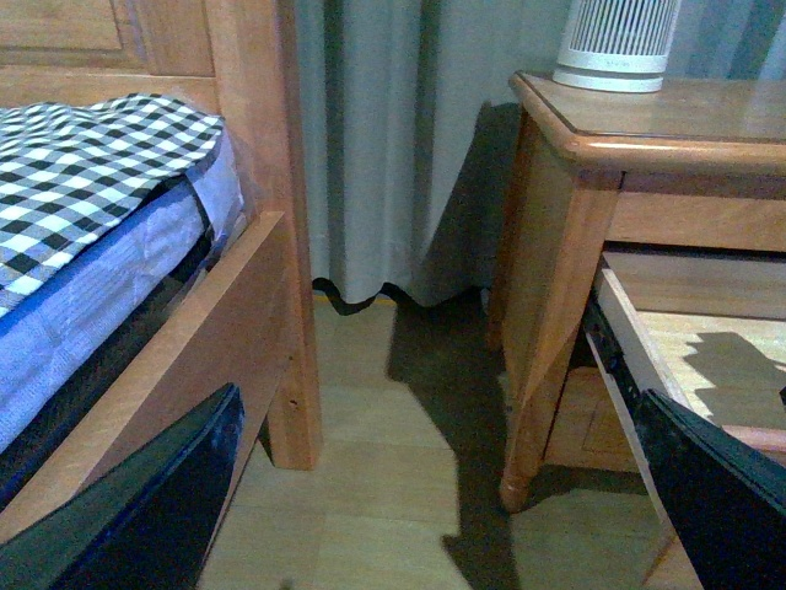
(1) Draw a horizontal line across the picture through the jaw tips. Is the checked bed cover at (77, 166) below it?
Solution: No.
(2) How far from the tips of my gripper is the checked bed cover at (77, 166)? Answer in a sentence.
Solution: From the fingertips, the distance to the checked bed cover at (77, 166) comes to 30.2 centimetres.
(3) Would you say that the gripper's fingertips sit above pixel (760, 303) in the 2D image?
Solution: No.
